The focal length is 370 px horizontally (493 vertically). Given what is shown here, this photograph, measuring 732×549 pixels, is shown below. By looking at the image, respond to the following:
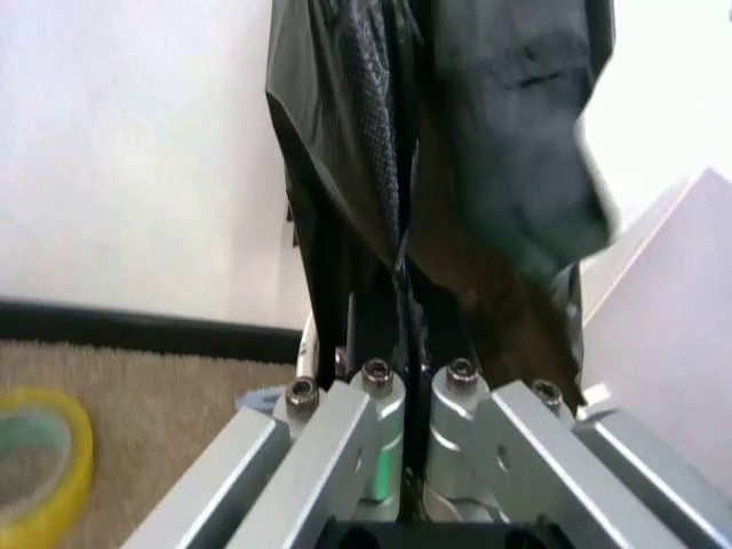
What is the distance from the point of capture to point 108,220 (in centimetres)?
39.8

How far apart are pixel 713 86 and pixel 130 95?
744mm

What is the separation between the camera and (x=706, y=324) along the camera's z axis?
577 mm

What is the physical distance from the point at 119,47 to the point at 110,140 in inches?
2.76

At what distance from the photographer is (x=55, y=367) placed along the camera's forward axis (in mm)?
442

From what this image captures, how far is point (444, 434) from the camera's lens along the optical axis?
0.305 ft

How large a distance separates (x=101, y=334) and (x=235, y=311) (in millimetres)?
162

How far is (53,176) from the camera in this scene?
1.187 feet

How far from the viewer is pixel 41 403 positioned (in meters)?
0.379

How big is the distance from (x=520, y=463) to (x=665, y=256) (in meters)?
0.750

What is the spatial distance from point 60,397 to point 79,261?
4.39 inches

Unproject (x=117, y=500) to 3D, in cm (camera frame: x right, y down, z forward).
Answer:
(-26.1, 17.8, 39.0)

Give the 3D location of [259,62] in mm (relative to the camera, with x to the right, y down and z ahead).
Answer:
(-102, -157, 360)

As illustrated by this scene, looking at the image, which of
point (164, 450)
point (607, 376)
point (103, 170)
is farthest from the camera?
point (607, 376)

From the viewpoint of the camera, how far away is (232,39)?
34.3 centimetres

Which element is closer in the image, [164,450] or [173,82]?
[173,82]

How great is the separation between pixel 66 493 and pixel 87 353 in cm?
15.9

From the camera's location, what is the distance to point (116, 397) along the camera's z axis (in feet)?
1.475

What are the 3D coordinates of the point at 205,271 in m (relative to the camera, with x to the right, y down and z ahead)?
(-0.198, -0.005, 0.464)

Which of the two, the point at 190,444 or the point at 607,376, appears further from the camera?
the point at 607,376

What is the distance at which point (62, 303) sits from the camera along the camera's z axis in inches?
17.12

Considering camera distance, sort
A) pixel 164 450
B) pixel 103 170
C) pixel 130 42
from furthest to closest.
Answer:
1. pixel 164 450
2. pixel 103 170
3. pixel 130 42

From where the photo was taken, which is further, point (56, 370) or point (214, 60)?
point (56, 370)
